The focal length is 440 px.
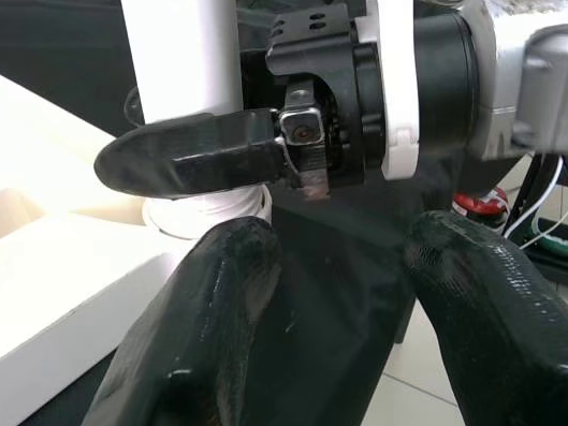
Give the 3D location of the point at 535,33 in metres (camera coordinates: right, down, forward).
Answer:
(0.073, -0.052, 0.122)

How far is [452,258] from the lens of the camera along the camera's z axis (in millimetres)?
77

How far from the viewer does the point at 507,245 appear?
7.3 cm

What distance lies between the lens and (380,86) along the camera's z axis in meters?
0.132

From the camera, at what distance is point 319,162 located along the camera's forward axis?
13.7 centimetres

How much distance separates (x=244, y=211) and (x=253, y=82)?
0.160ft

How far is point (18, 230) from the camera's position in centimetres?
18.1

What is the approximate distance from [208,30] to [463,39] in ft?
0.262

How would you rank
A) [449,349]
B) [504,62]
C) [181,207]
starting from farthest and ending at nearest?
[181,207]
[504,62]
[449,349]

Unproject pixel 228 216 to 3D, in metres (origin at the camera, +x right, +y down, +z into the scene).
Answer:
(-0.020, 0.001, 0.164)

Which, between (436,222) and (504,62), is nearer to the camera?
(436,222)

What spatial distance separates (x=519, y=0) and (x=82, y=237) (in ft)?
0.577

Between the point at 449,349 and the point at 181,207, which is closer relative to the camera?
the point at 449,349

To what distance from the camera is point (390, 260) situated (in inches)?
8.66

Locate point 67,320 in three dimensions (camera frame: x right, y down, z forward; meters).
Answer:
(-0.071, 0.035, 0.149)

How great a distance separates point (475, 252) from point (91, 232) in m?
0.155

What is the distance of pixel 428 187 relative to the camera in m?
0.266

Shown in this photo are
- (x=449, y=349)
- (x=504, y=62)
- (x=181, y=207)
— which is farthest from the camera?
(x=181, y=207)

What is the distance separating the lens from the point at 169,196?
0.148 m

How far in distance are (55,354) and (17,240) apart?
0.050 metres

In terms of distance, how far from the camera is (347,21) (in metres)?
0.136

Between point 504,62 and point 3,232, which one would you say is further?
point 3,232

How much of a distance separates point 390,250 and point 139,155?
0.136 meters
